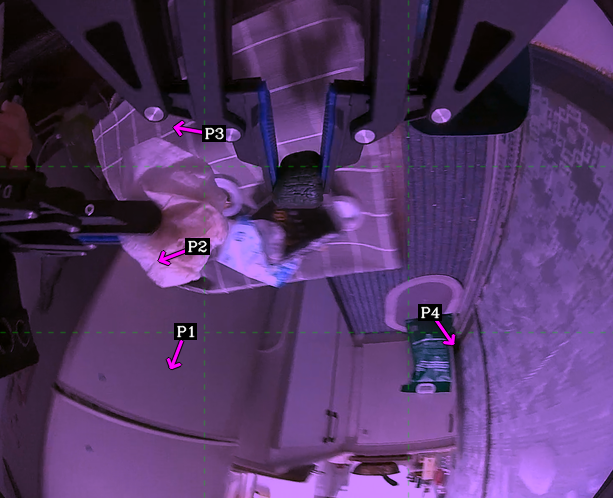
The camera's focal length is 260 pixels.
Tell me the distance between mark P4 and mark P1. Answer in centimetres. 144.7 centimeters.
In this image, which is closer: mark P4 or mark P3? Mark P3.
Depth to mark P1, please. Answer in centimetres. 31.2 centimeters.
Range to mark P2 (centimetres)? 11.8 centimeters.
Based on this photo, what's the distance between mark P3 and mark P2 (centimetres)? 12.0 centimeters.
